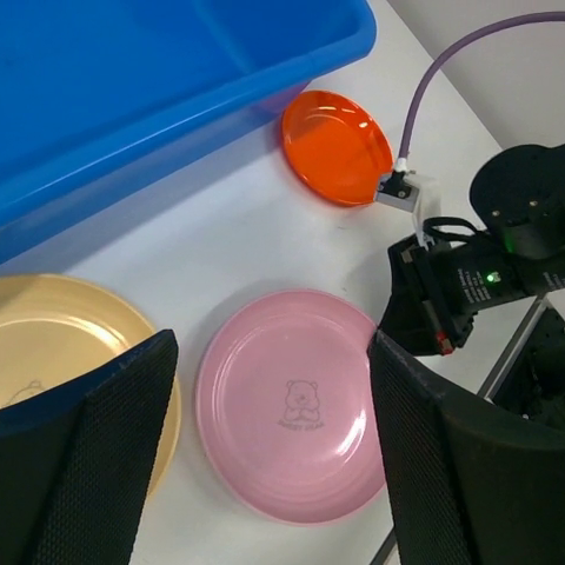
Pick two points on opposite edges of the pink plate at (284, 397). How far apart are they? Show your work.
Actual size ≈ 20.2 cm
Edges: (280, 294), (295, 523)
Size in pixels = √((295 − 280)² + (523 − 294)²) = 229 px
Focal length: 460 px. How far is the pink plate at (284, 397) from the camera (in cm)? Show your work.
Depth = focal length × actual size / size in pixels = 460 × 20.2 / 229 = 40.6 cm
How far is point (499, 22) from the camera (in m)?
0.630
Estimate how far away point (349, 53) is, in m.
0.397
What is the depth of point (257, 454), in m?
0.392
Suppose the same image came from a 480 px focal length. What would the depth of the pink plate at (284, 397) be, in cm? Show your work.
Depth = focal length × actual size / size in pixels = 480 × 20.2 / 229 = 42.3 cm
